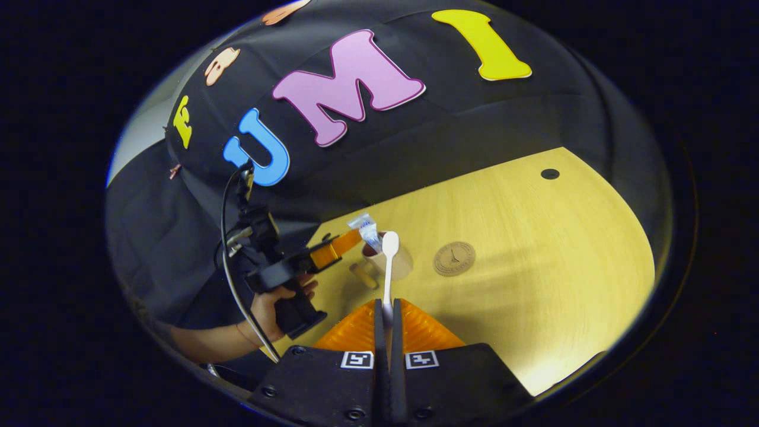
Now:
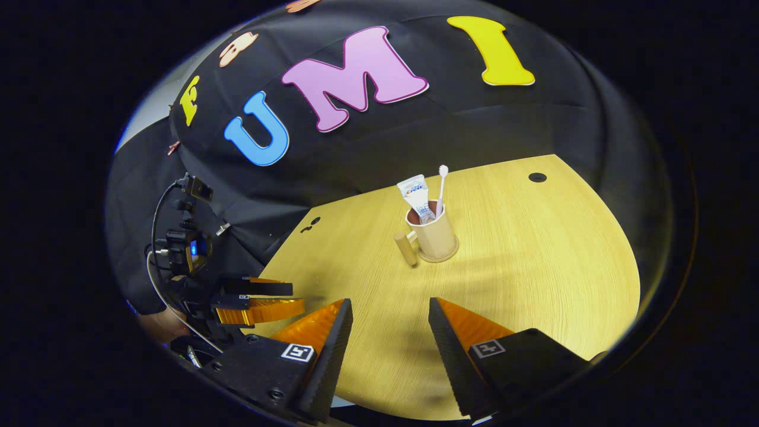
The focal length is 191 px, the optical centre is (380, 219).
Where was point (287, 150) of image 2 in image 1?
[289, 168]
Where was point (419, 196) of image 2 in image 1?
moved
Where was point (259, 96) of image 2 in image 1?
[252, 113]
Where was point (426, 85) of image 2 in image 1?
[422, 87]
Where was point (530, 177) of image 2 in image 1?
[542, 174]
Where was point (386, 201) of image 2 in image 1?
[396, 212]
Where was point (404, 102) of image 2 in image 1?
[402, 107]
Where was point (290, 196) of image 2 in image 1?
[298, 213]
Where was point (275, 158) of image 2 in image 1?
[278, 177]
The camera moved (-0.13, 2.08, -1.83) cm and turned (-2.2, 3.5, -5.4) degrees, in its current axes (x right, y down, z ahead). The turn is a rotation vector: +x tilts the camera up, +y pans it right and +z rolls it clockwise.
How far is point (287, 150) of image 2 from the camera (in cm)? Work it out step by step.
Match in image 1: (289, 168)
Lens distortion: too large to triangulate
Depth ≈ 61.9 cm
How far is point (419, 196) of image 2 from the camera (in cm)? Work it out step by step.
Match in image 1: it moved, so can't triangulate
Depth ≈ 33.7 cm
